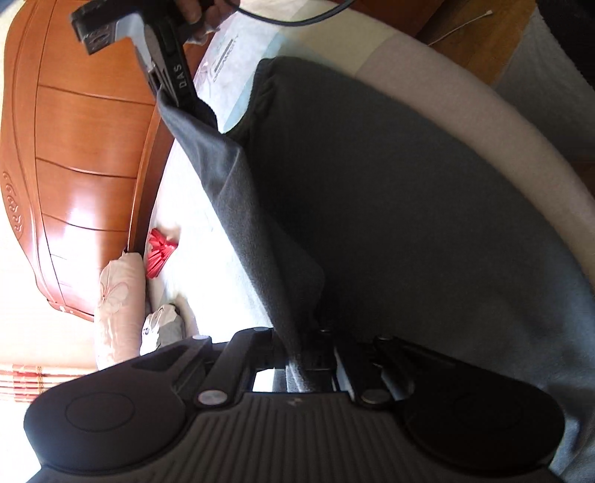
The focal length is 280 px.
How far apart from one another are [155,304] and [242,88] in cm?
71.3

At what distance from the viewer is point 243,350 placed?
87mm

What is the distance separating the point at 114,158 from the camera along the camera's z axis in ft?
2.10

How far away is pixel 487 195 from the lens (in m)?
0.12

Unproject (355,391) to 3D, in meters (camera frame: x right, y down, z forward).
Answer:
(0.015, 0.035, 0.061)

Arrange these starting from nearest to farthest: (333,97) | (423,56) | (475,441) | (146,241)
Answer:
1. (475,441)
2. (423,56)
3. (333,97)
4. (146,241)

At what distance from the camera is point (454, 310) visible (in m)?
0.13

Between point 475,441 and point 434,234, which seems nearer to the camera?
point 475,441

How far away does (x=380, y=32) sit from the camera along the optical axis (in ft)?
0.55

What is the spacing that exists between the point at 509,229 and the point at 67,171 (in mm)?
974

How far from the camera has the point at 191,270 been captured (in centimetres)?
49.9

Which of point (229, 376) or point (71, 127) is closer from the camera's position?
point (229, 376)

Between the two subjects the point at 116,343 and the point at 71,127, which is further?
the point at 116,343

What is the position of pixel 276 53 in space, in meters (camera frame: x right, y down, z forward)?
(-0.021, -0.239, 0.273)

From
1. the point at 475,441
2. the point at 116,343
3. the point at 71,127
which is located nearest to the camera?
the point at 475,441

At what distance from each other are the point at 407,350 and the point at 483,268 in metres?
0.07

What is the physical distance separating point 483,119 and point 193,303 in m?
0.51

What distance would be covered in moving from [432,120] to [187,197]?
0.48m

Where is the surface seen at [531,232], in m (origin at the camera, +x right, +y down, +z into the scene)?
(0.119, -0.009, 0.101)

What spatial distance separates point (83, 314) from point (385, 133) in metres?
1.79

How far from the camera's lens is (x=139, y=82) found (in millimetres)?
498

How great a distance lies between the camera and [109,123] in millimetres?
552

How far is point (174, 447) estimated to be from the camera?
41 millimetres
